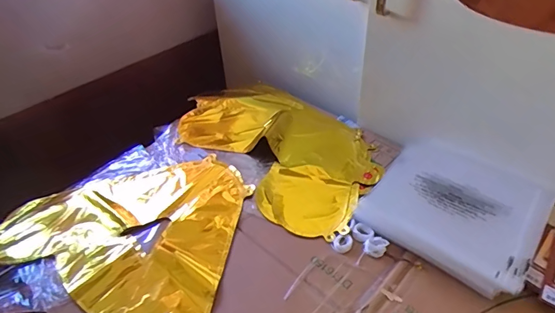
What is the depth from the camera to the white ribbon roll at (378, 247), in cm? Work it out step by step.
Edges: (365, 241), (385, 251)
Physical size across the line of sight: about 3.1 cm
Apparent size = sqrt((385 - 365)^2 + (251 - 241)^2) = 22 px
Focal length: about 400 px
Distance = focal length * physical size / apparent size = 400 * 3.1 / 22 = 56.4 cm
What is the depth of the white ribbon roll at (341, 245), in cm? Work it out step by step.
Edges: (330, 244), (352, 244)
Physical size across the line of sight: about 3.0 cm
Apparent size = 352 - 330 = 22 px
Distance = focal length * physical size / apparent size = 400 * 3.0 / 22 = 54.5 cm
